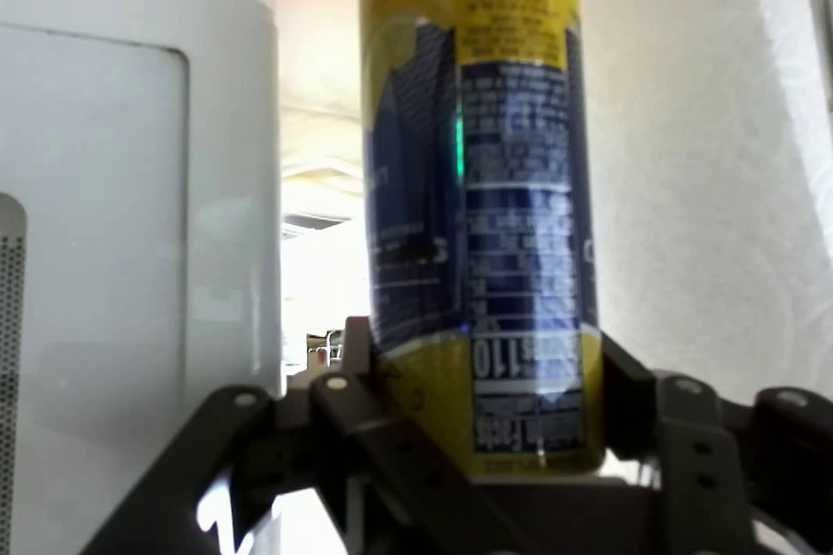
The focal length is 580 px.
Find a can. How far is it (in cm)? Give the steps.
Location: (481, 250)
Edges: (369, 244), (591, 234)
Apparent size = √((591 − 369)² + (244 − 234)²) = 222 px
Real size ≈ 4.9 cm
Depth = focal length × real size ÷ apparent size = 580 × 4.9 ÷ 222 = 12.8 cm
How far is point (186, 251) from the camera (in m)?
0.14
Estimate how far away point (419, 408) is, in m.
0.12
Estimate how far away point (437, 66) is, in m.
0.12
